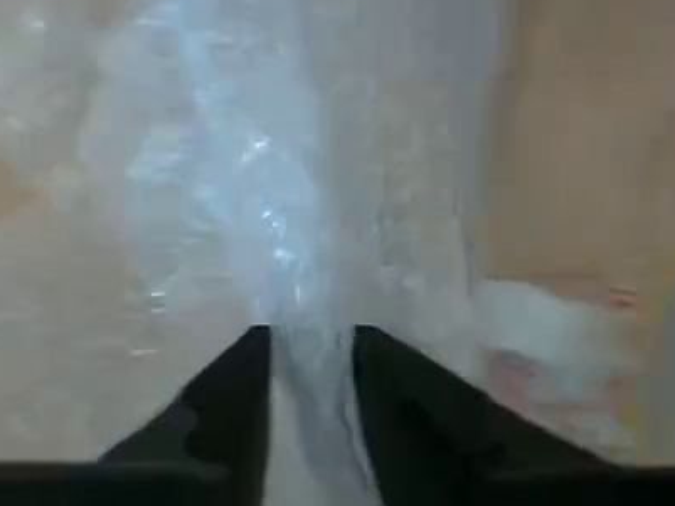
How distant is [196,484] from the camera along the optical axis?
0.038 metres

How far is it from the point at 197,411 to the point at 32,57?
0.165m

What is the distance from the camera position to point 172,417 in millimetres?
65

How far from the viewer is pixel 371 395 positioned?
0.094 metres

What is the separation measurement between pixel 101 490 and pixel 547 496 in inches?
1.47

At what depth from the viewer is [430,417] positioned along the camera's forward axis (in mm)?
71

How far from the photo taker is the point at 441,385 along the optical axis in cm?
8.0

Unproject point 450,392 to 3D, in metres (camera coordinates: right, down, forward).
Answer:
(0.015, 0.019, 0.078)

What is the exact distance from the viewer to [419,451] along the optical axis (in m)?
0.075

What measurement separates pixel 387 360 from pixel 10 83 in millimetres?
163

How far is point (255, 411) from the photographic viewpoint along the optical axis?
0.234 ft

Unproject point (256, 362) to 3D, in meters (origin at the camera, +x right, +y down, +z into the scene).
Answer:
(-0.013, 0.017, 0.085)

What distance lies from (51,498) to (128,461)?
0.023m

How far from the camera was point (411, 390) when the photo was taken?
78 mm

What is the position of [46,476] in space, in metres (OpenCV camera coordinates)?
(-0.018, 0.014, 0.032)

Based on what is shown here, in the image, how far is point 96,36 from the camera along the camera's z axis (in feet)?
0.604
